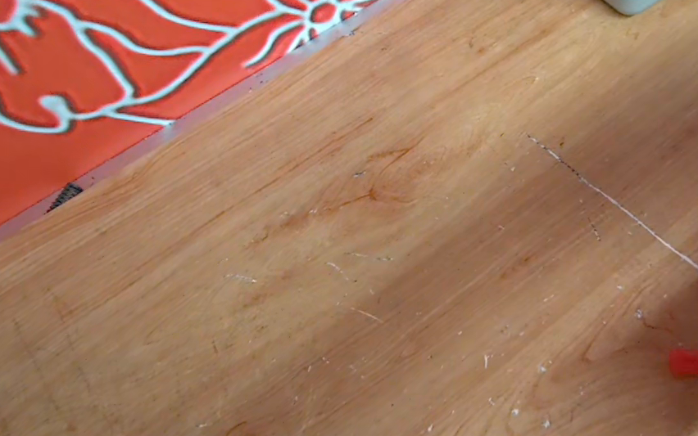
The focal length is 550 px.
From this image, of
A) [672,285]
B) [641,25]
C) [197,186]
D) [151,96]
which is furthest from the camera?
[151,96]

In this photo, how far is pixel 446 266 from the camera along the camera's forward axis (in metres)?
0.35

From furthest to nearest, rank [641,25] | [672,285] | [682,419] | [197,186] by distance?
[197,186]
[641,25]
[672,285]
[682,419]

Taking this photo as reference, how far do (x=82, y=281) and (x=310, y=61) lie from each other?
0.22 meters

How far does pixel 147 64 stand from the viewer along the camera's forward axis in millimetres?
483

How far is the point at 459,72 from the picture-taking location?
16.73 inches

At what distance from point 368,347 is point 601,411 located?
141mm

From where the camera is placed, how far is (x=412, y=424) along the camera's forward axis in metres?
0.32

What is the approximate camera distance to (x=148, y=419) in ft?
1.24

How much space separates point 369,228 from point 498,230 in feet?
0.29

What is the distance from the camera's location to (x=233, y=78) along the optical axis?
1.700 ft

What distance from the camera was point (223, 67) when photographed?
50.7 centimetres

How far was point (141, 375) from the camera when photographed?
39.5 centimetres

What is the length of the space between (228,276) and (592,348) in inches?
9.59

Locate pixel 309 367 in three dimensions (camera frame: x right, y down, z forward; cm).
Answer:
(-1.9, 8.4, 35.5)

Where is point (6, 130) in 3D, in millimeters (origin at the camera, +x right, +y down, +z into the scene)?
(-236, -62, 476)

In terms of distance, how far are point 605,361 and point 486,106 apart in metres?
0.20

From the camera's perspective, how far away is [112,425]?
385 mm

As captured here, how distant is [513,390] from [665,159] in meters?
0.17

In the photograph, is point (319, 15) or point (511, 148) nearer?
point (511, 148)

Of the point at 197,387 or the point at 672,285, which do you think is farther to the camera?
the point at 197,387

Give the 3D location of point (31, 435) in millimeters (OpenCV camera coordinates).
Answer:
(-181, 122, 403)

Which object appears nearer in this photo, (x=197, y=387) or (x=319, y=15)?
(x=197, y=387)
